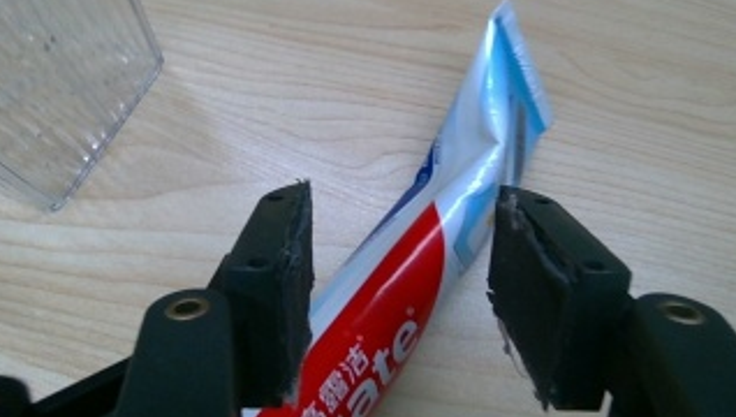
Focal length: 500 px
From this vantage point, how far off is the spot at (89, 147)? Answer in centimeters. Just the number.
18.5
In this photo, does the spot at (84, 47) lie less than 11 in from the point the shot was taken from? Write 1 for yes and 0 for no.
1
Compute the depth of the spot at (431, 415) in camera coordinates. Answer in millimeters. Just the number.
157
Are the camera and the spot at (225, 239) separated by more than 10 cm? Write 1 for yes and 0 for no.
1
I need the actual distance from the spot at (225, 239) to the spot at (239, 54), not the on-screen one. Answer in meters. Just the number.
0.084
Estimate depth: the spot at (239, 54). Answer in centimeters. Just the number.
21.3
